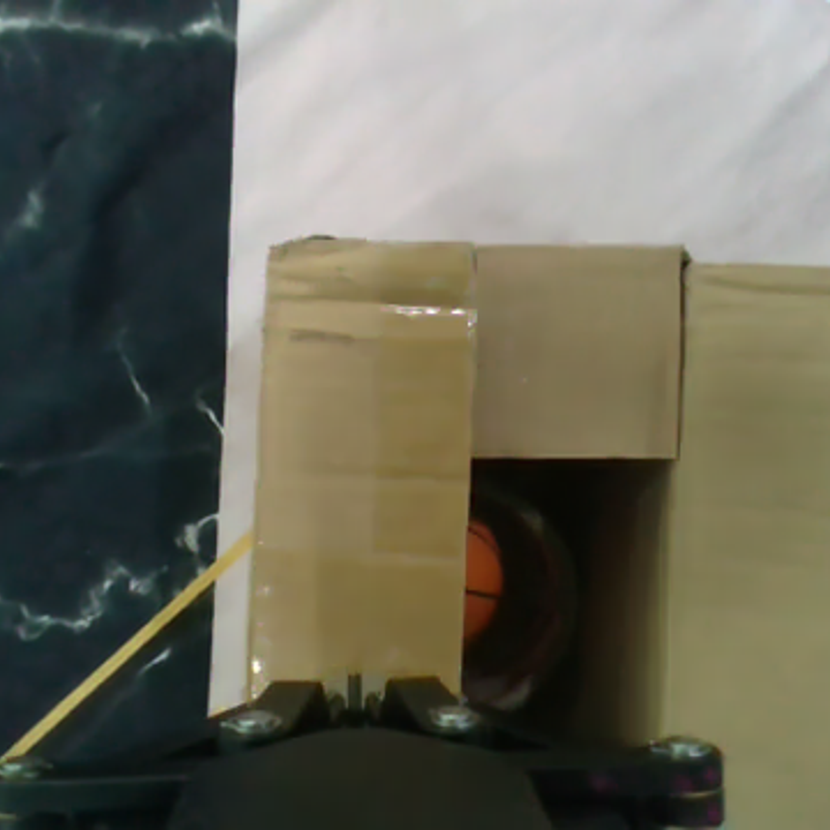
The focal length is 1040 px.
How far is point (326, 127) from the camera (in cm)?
41.2
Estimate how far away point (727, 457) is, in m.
0.27
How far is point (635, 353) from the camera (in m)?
0.28
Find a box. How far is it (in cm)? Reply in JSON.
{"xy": [692, 406], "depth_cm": 27.5}
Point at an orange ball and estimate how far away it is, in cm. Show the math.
Pixel: (483, 554)
Endpoints: (481, 633), (485, 527)
Size in pixels = √((485 - 481)² + (633 - 527)²) = 106 px
True size ≈ 3.7 cm
Depth = focal length · true size / size in pixels = 1040 · 3.7 / 106 = 36.3 cm
